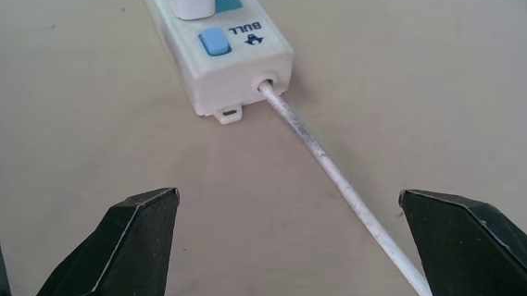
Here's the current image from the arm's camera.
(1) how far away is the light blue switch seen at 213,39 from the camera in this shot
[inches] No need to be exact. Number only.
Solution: 8
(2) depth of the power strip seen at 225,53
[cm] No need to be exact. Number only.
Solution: 19
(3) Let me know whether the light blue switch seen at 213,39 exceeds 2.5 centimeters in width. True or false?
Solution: false
